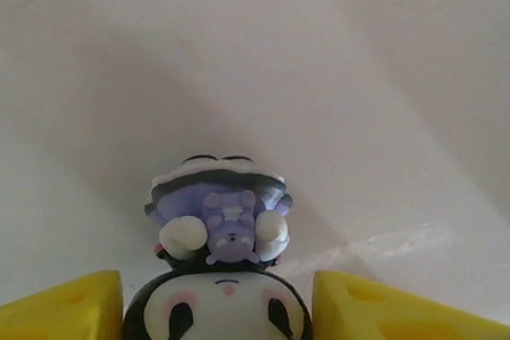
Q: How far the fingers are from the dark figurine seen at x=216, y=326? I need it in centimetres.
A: Measured from the fingertips, the dark figurine seen at x=216, y=326 is 1.3 cm away.
